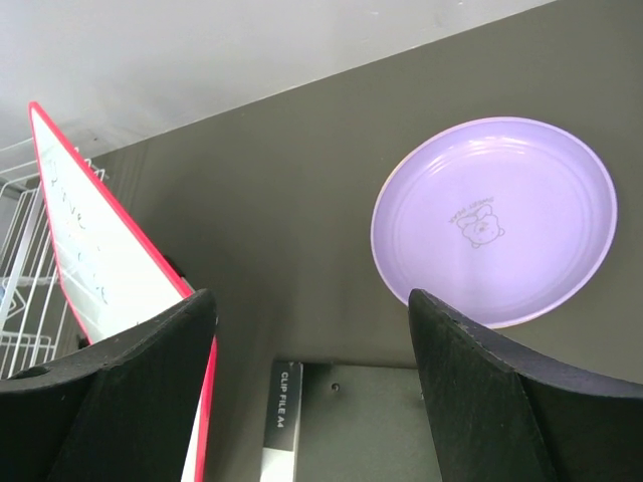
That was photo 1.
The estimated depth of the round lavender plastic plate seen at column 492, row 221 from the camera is 14.0 inches.
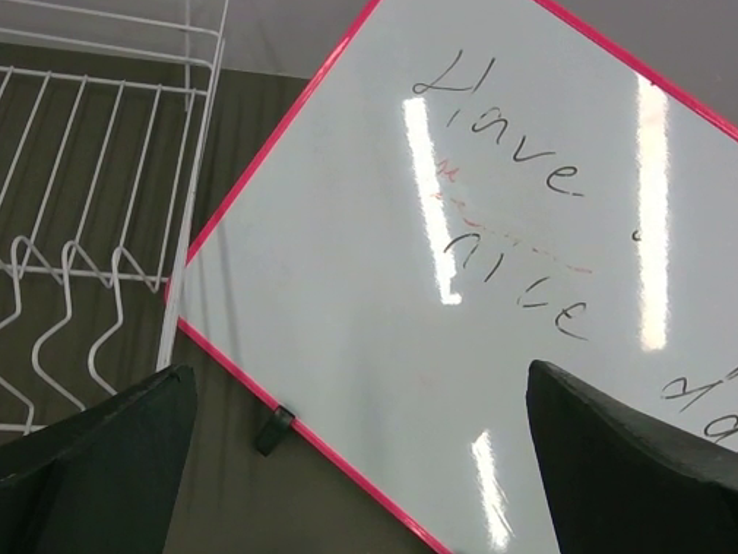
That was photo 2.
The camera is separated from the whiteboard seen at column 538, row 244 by 13.3 inches.
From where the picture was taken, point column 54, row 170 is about 17.3 inches away.
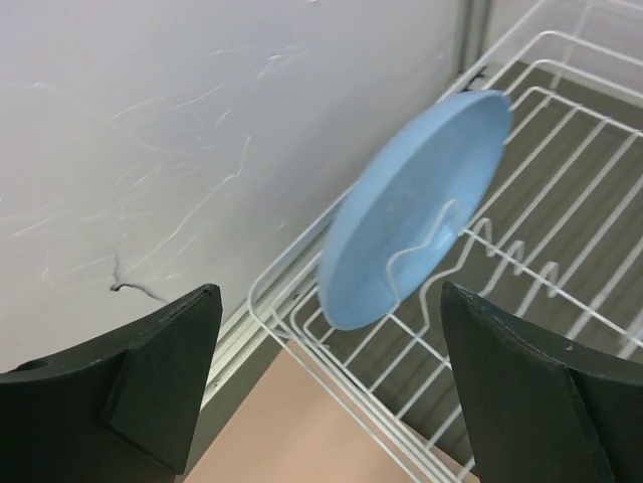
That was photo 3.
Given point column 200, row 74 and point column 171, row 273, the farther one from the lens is point column 171, row 273.
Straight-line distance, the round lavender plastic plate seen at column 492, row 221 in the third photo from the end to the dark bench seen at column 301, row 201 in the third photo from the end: 8.8 inches.
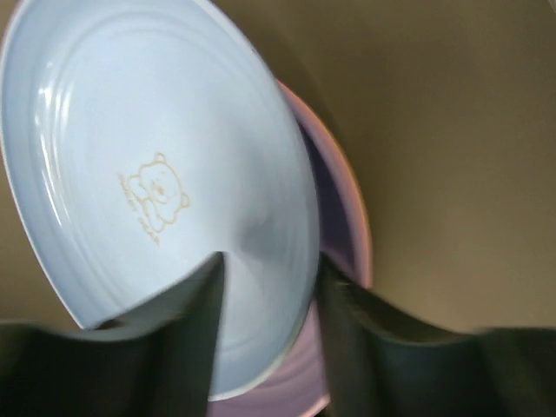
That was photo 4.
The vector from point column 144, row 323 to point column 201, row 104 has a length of 3.7 inches.
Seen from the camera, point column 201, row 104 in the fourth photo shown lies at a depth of 5.5 inches.
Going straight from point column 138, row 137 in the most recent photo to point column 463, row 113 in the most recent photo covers 5.8 inches.
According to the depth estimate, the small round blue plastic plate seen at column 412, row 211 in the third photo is 12.1 inches from the camera.
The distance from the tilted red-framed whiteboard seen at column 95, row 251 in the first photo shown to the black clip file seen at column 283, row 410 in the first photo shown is 9.7 inches.
